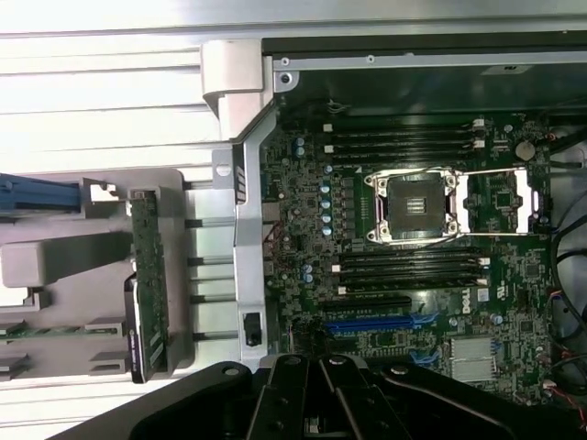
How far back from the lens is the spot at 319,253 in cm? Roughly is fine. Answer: 36
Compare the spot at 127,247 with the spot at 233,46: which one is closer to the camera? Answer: spot at 233,46
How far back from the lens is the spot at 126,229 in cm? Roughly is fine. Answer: 37
